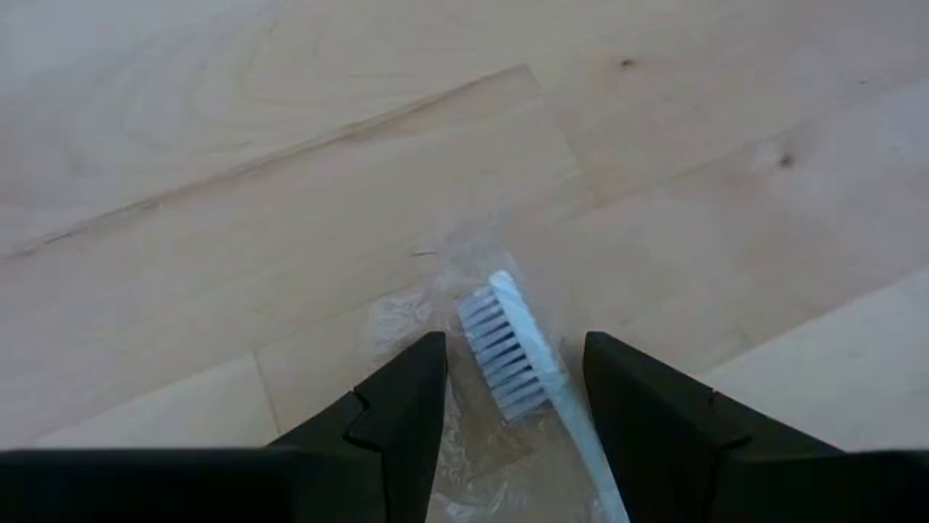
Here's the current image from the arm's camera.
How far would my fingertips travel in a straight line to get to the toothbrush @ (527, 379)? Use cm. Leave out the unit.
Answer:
0.8
